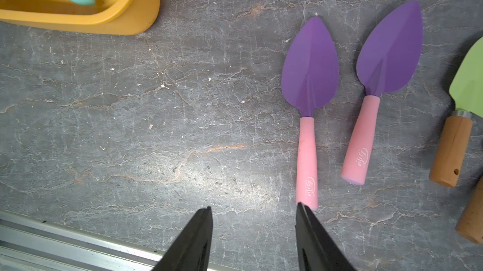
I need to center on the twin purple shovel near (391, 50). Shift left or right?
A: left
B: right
B
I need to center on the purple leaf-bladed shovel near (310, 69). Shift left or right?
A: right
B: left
A
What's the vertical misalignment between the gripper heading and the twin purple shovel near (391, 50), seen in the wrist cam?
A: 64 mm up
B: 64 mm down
A
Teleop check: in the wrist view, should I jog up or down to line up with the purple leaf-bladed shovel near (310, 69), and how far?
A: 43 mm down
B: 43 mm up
B
